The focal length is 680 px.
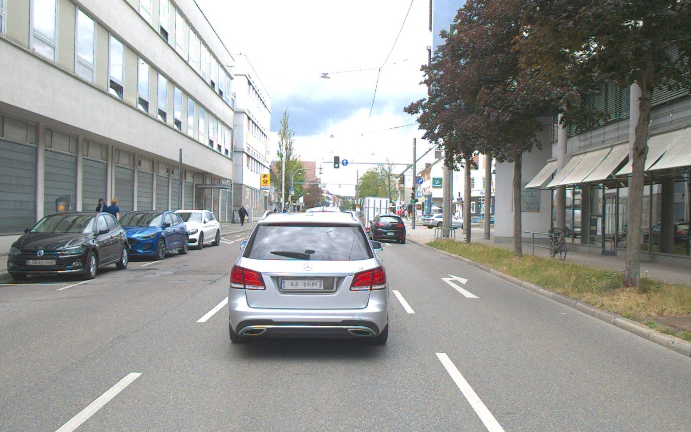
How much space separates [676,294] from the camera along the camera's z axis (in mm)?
11656

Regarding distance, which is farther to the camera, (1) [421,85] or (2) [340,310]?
(1) [421,85]

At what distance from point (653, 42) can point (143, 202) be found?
26.6 metres

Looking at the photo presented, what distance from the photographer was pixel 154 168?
118 ft

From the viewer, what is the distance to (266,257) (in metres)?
6.95

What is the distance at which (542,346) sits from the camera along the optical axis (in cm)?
821

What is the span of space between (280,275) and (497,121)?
16.4 m

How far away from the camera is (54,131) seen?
2313cm

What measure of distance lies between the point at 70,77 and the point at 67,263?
9.82 metres

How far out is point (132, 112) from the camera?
94.2 feet

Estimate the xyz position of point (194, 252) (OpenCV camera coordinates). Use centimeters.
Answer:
(-538, 124, 2427)

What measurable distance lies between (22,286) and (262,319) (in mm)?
9022

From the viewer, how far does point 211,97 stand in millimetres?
46605

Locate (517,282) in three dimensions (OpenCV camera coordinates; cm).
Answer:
(403, 149, 1606)

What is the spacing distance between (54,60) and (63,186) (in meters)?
4.59

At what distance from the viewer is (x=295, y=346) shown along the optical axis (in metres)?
7.23

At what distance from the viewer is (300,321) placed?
22.2 ft

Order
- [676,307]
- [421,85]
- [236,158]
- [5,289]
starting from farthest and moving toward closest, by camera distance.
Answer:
1. [236,158]
2. [421,85]
3. [5,289]
4. [676,307]

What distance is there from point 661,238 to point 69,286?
723 inches

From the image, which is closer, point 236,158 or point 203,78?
point 203,78

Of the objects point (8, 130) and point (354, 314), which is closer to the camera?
point (354, 314)

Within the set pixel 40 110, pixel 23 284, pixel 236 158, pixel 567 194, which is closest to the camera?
pixel 23 284

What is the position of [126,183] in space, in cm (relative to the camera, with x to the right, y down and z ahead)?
(-1009, -143, 3135)
